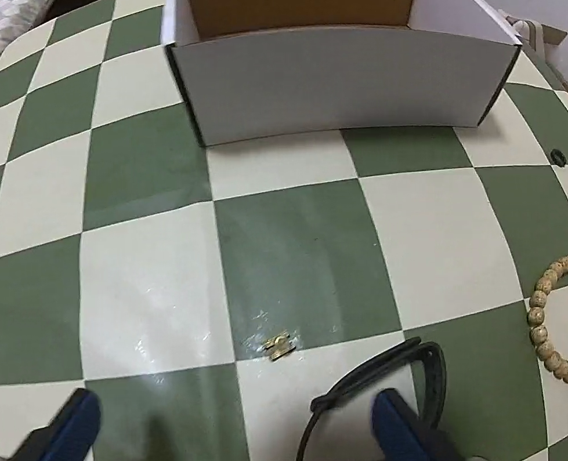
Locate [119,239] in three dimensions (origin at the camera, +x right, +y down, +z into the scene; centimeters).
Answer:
(-8.5, 0.3, 17.1)

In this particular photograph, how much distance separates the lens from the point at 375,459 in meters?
0.126

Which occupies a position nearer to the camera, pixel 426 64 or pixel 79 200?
pixel 426 64

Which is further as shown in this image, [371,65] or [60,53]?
[60,53]

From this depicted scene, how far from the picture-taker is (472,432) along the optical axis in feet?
0.425

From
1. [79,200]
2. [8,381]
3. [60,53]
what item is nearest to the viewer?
[8,381]

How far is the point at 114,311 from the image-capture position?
15.4 centimetres

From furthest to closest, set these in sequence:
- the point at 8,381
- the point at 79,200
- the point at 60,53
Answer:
the point at 60,53, the point at 79,200, the point at 8,381

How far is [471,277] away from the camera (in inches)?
6.38

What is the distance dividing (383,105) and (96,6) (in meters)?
0.336

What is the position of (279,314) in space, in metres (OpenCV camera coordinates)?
(-0.002, 0.037, 0.154)

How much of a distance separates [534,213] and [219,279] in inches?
7.45

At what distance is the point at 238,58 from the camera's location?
5.71 inches

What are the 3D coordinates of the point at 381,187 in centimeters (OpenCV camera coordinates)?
(5.2, -2.4, 18.3)

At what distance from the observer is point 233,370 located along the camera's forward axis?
0.470ft

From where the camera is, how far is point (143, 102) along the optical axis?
216 millimetres

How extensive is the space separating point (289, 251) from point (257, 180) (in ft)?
0.142

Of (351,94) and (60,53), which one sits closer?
(351,94)

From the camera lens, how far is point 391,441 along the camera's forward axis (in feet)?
0.292

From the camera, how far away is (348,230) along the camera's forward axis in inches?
6.78

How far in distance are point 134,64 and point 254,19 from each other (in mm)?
97

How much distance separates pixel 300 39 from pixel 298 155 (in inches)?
2.64

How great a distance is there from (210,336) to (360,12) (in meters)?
0.259
